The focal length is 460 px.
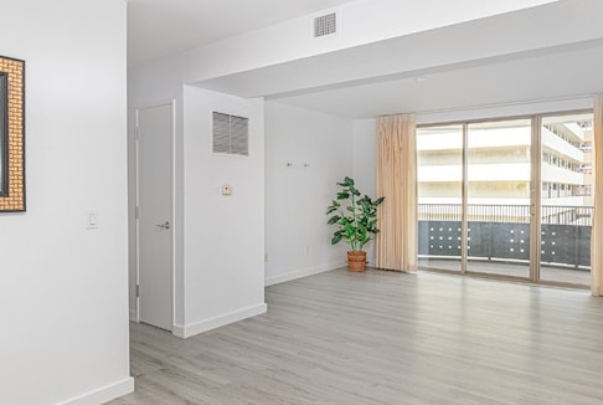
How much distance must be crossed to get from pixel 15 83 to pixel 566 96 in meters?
5.99

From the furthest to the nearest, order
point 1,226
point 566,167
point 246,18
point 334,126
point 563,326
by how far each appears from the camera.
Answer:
point 334,126 → point 566,167 → point 563,326 → point 246,18 → point 1,226

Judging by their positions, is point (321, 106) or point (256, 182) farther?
point (321, 106)

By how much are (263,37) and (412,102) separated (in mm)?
3437

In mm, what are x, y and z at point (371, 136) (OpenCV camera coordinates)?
(1209, -1146, 8023)

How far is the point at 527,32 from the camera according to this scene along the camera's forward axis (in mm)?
2802

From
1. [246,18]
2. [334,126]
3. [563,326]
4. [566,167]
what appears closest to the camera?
[246,18]

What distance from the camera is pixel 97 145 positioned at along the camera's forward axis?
9.58 feet

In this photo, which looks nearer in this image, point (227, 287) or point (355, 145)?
point (227, 287)

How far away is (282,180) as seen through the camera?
267 inches

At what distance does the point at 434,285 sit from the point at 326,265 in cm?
189

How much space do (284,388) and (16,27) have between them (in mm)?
2713

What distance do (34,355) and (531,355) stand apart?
353 centimetres

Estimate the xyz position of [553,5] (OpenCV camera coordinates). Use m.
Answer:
(1.29, -1.01, 2.39)

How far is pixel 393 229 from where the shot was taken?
7.57 meters

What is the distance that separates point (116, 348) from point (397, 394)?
1.87 meters

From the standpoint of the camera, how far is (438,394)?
302 cm

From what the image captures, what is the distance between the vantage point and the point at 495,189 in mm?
6923

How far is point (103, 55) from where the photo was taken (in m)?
2.95

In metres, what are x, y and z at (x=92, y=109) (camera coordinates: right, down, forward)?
(-1.31, -0.58, 2.90)

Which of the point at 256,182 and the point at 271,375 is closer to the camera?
the point at 271,375

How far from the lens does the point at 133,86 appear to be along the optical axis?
15.3ft

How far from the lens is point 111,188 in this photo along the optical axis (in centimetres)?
300
